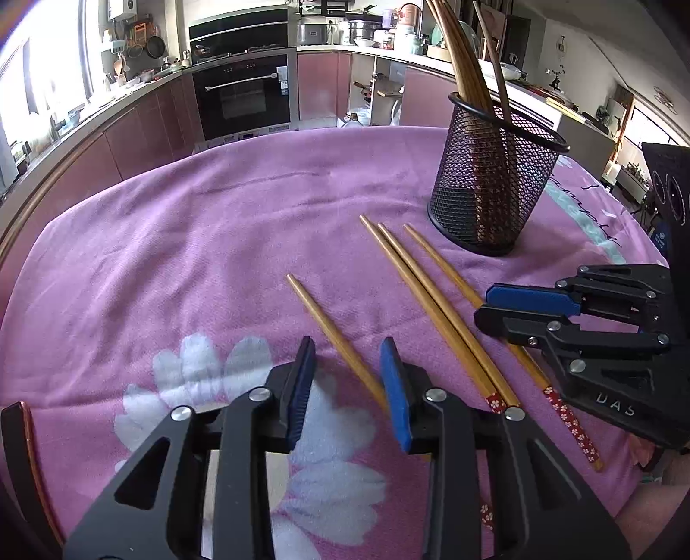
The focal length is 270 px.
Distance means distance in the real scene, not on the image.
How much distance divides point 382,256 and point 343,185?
0.09 meters

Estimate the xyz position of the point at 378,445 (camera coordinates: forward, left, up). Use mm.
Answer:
(98, -14, -73)

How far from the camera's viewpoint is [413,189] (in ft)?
0.71

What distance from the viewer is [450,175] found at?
0.16 meters

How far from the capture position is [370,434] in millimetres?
101

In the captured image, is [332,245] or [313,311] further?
[332,245]

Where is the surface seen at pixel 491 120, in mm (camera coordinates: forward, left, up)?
(106, -77, 84)

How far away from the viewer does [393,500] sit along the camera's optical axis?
82 mm

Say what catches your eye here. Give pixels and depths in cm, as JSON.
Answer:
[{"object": "lone chopstick", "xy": [332, 331], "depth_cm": 13.2}, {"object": "cup", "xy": [496, 180], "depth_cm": 13.4}]

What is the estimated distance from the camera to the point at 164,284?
14.2cm

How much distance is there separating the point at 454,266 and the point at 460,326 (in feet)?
0.15

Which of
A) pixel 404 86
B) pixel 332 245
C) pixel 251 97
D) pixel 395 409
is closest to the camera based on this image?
pixel 395 409

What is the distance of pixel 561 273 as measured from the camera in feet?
0.54

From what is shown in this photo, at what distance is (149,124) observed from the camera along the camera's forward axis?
2.788 feet

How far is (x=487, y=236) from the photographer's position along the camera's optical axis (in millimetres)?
163

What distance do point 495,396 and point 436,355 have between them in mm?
39

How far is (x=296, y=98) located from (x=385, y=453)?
2318 millimetres

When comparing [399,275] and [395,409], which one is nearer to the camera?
[395,409]
